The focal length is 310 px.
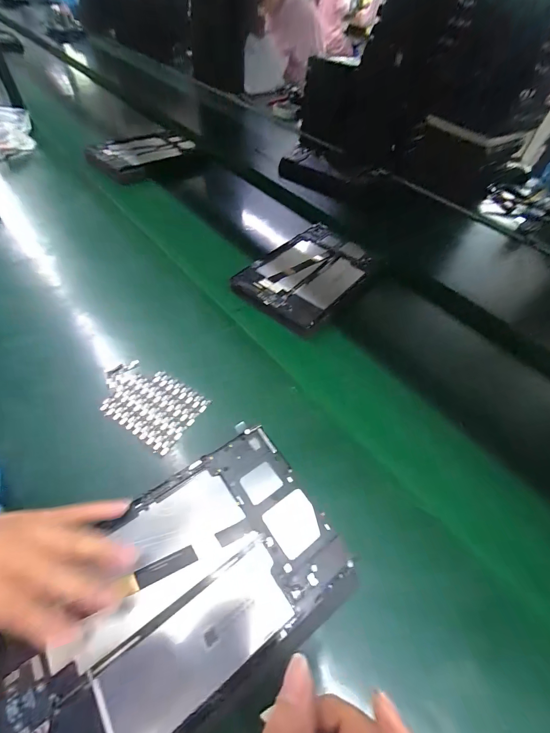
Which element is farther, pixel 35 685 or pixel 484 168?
pixel 484 168

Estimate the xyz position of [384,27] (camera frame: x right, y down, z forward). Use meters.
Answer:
(0.240, -0.746, 0.680)

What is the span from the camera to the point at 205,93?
105.4 cm

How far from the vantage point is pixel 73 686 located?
19.9 centimetres

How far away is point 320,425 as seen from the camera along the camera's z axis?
1.152 ft

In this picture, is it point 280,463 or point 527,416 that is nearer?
point 280,463

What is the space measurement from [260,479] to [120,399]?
185mm

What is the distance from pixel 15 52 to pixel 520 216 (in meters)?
1.96

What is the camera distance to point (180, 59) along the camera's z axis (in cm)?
137.3

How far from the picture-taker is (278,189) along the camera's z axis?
27.43 inches

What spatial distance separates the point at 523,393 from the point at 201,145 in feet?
2.91

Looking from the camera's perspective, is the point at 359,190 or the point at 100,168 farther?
the point at 359,190

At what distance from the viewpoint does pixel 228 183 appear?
2.353ft

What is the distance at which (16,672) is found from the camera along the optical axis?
0.20m

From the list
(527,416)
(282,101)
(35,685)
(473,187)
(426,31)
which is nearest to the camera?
(35,685)

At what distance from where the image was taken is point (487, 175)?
0.76m

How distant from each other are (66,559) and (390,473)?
286mm

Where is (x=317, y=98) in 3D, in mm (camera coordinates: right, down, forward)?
(116, -733, 846)

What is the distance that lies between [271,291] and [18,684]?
42.6 cm

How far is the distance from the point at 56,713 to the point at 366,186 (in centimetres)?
96.1

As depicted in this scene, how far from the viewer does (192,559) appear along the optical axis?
0.812 feet

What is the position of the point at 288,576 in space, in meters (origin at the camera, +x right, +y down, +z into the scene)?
(0.011, 0.165, 0.243)

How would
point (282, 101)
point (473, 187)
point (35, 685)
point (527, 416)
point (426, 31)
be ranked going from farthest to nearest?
point (282, 101) → point (473, 187) → point (426, 31) → point (527, 416) → point (35, 685)
